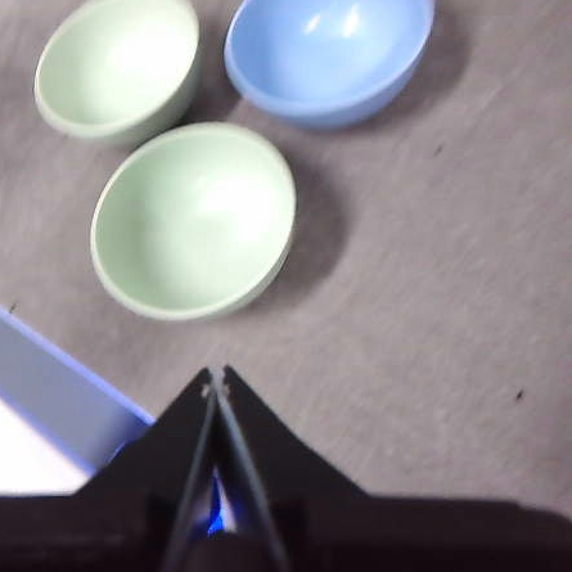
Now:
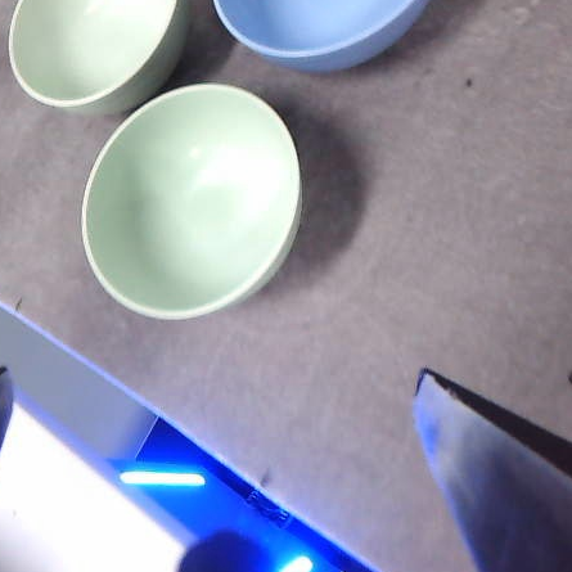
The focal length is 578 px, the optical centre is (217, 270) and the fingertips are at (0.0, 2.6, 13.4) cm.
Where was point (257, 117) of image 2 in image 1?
[258, 157]
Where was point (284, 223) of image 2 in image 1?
[275, 249]
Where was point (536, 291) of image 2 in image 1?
[491, 322]
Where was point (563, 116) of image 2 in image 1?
[517, 182]
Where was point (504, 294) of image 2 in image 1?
[463, 324]
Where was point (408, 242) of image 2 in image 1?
[382, 275]
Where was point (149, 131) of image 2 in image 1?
[159, 161]
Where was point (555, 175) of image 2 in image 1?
[510, 228]
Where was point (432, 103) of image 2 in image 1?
[408, 163]
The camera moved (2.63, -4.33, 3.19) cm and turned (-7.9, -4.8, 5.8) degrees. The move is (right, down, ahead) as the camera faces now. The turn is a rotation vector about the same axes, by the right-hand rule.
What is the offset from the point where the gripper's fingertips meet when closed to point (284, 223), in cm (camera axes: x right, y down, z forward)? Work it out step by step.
In image 1: (275, 249)
Lens distortion: small
Without the rotation = (275, 249) rotated by (7.9, 4.8, -5.8) degrees = (319, 159)
Shift in y = 159 - 223 = -64 px
Pixels from centre = 159 - 270 = -111 px
Depth = (focal length * move down - pixels from centre * move ahead) / shift = (578 * (-4.33) - (-111) * 3.19) / (-64) = (-2502.74 - (-354.09)) / (-64) = -2148.65 / (-64) = 33.6 cm
Right of the camera = (x - centre x) * depth / focal length = (284 - 217) * 33.6 / 578 = 3.9 cm
Down from the camera = (y - centre y) * depth / focal length = (223 - 270) * 33.6 / 578 = -2.7 cm
From the fingertips = (right, down, depth) - fingertips = (3.9, -2.7, 33.6) - (0.0, 2.6, 13.4) = (3.9, -5.3, 20.2) cm
If I closed now, would that point be between the fingertips? no
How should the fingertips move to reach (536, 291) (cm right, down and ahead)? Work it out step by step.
In image 1: (491, 322)
Lens distortion: small
Without the rotation = (491, 322) rotated by (7.9, 4.8, -5.8) degrees = (553, 211)
Shift in y = 211 - 291 = -80 px
Pixels from centre = 211 - 270 = -59 px
Depth = (focal length * move down - pixels from centre * move ahead) / shift = (578 * (-4.33) - (-59) * 3.19) / (-80) = (-2502.74 - (-188.21)) / (-80) = -2314.53 / (-80) = 28.9 cm
Right of the camera: about 15.8 cm
Down from the camera: about 1.0 cm
From the fingertips = (right, down, depth) - fingertips = (15.8, 1.0, 28.9) - (0.0, 2.6, 13.4) = (15.8, -1.6, 15.5) cm
If I closed now, would that point be between the fingertips? no
